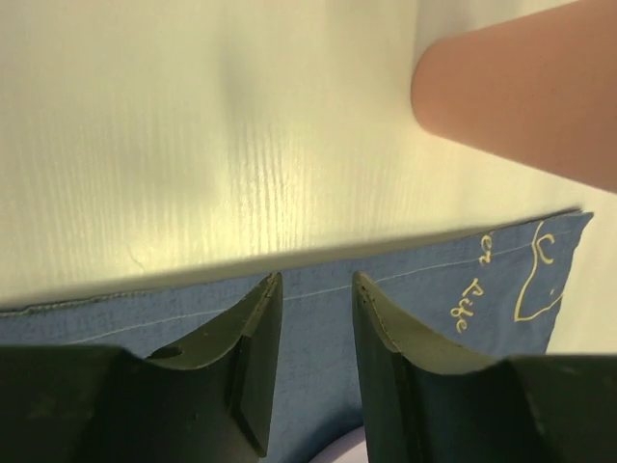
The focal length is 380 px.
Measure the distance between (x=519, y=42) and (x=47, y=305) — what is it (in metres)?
0.243

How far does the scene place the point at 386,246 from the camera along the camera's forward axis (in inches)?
10.21

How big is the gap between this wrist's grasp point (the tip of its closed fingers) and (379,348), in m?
0.075

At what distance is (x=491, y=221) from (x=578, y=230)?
139 mm

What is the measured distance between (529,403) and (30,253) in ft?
0.634

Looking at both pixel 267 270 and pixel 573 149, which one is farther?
pixel 267 270

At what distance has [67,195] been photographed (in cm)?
16.2

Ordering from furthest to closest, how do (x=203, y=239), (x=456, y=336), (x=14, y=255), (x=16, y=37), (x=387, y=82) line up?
1. (x=456, y=336)
2. (x=387, y=82)
3. (x=203, y=239)
4. (x=14, y=255)
5. (x=16, y=37)

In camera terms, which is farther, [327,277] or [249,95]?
[327,277]

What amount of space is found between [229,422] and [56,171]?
14.5 centimetres

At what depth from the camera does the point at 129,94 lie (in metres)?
0.161

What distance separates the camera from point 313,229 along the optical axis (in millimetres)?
228

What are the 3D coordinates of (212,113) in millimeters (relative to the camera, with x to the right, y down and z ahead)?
(-48, -57, 179)

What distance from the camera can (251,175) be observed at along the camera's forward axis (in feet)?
0.650

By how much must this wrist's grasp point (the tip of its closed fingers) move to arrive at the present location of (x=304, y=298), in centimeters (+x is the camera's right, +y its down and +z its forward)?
(-0.7, 2.2, 8.6)

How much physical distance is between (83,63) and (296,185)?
112 mm

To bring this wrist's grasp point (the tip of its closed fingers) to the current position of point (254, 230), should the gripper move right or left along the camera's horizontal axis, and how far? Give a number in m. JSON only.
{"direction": "left", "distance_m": 0.033}

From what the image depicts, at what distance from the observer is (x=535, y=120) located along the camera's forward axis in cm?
15.9

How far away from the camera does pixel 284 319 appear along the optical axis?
0.768 feet

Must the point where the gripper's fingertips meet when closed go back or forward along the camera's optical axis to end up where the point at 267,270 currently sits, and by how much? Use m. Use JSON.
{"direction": "forward", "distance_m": 0.071}

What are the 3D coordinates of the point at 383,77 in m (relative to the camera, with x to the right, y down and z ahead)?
(0.040, -0.089, 0.216)

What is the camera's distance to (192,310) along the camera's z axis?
0.203 metres

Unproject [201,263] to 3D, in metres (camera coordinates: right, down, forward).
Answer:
(-0.060, 0.017, 0.200)

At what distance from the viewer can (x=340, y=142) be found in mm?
217

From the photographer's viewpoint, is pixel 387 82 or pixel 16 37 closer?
pixel 16 37

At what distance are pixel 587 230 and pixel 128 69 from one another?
438mm

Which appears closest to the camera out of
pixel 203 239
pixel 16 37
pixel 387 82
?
pixel 16 37
